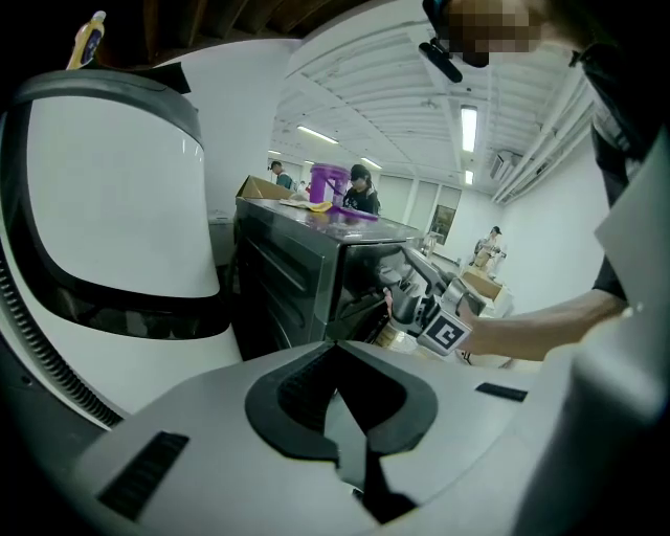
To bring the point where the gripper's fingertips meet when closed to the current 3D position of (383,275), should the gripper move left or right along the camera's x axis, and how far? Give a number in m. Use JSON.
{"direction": "right", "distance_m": 0.088}

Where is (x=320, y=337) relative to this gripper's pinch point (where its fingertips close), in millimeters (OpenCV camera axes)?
(-31, 72, 151)

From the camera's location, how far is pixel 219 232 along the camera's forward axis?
0.87 meters

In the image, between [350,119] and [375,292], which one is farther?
[350,119]

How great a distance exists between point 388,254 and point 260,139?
5.301 ft

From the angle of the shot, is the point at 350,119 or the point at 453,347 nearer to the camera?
the point at 453,347

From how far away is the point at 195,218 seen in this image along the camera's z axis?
0.21 metres

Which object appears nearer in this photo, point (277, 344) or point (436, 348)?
point (436, 348)

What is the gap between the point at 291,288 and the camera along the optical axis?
0.991 ft

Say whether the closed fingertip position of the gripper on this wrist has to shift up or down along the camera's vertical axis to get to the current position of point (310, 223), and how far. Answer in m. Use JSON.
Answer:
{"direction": "up", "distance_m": 0.128}

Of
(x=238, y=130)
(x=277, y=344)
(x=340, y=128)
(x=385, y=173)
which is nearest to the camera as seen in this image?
(x=277, y=344)

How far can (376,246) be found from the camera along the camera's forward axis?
0.25 metres

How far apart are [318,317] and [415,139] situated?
14.096 feet

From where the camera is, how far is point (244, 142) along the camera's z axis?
104.3 centimetres

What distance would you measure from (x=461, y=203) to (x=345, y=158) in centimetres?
419.4

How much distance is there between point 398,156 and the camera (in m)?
3.99

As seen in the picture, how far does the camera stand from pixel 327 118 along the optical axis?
272.2cm

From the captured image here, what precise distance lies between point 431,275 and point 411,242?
145 mm

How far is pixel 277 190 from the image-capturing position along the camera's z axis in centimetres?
120.0

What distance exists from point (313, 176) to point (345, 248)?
0.49 meters

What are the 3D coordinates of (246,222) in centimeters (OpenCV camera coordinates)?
(-26.9, -13.4, 44.1)

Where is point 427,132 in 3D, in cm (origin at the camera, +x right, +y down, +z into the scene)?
(185.0, -265.5, 230.4)

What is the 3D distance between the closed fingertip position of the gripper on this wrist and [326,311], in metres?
0.13

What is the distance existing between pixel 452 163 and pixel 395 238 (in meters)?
4.96

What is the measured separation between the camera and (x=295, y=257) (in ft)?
0.90

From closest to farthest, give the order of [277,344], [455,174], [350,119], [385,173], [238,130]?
1. [277,344]
2. [238,130]
3. [350,119]
4. [455,174]
5. [385,173]

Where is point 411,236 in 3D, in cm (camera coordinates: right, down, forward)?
(20.2, -7.8, 38.3)
